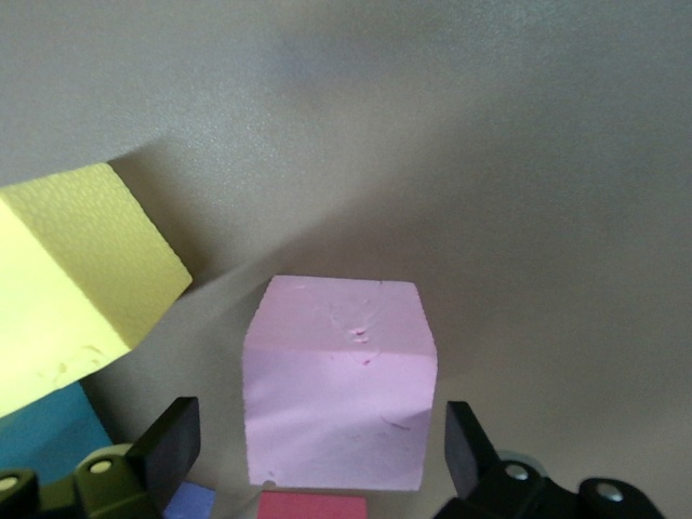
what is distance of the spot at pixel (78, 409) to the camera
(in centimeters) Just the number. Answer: 20.3
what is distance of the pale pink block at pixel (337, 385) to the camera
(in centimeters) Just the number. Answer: 13.8
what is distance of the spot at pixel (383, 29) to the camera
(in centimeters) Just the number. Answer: 15.4
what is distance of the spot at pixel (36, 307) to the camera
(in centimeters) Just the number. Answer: 12.7
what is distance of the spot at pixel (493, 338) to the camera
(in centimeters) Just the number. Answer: 20.1
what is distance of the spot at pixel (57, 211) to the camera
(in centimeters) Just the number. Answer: 13.2
